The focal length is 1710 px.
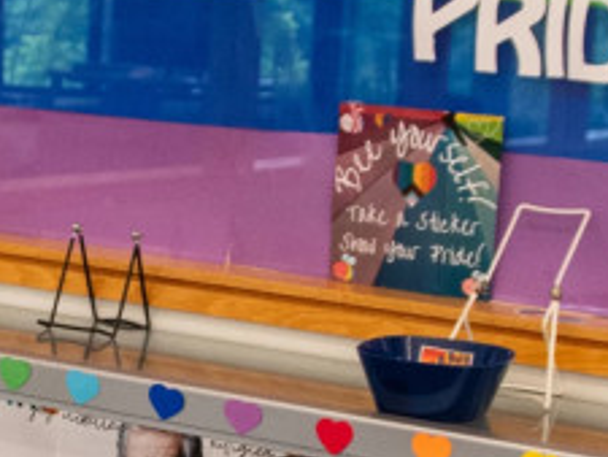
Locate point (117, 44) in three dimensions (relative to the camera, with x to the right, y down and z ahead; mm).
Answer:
(-261, -257, 2376)

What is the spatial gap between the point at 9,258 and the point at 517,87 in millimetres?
775

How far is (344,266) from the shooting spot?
226 cm

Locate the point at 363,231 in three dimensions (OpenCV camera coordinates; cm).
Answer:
(8, 0, 224)

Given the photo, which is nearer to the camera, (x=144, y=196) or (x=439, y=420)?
(x=439, y=420)

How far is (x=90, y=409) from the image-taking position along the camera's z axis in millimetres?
2128

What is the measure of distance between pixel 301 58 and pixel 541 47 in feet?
1.05

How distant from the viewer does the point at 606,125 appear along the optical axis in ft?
6.97

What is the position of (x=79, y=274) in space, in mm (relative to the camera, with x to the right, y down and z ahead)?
(-316, 66, 2404)

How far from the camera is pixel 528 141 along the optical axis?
2.16 metres

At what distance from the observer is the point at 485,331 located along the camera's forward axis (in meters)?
2.18

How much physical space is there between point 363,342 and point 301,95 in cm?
35

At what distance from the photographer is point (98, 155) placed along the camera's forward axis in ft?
7.88

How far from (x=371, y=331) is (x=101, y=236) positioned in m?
0.43

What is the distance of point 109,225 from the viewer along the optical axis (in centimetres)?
240

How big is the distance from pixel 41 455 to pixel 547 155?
31.0 inches

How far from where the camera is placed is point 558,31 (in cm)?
213

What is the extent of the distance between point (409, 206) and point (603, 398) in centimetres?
33

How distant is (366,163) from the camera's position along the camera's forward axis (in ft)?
7.34
